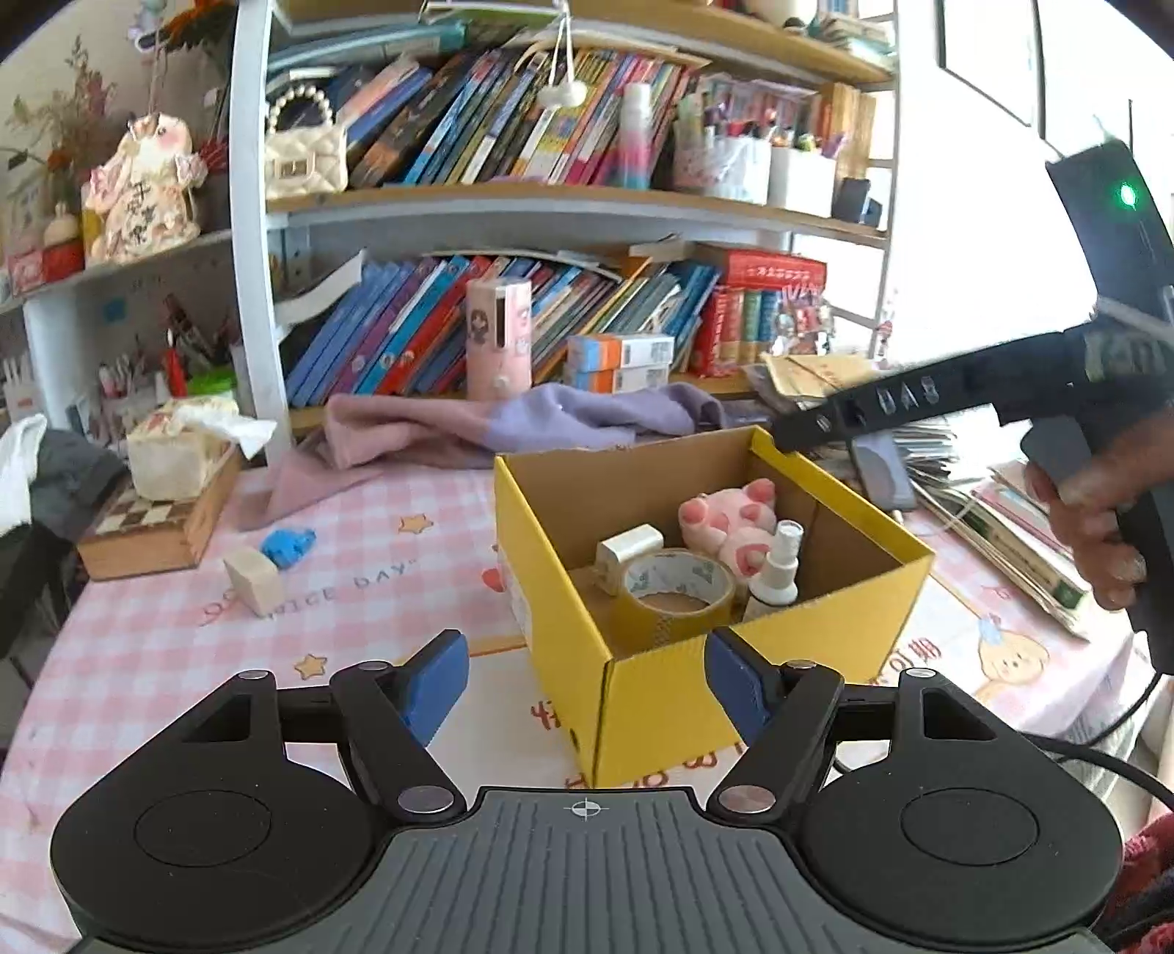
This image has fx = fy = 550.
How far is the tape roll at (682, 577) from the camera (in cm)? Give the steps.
True size ~ 9.6 cm
Edges: (614, 611), (733, 577)
Size in the image = sqrt((733 - 614)**2 + (611 - 577)**2) = 124 px
Distance = focal length * true size / size in the image = 550 * 9.6 / 124 = 42.6 cm
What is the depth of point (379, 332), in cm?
68.4
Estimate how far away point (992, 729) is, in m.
0.07
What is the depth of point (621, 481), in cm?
45.3
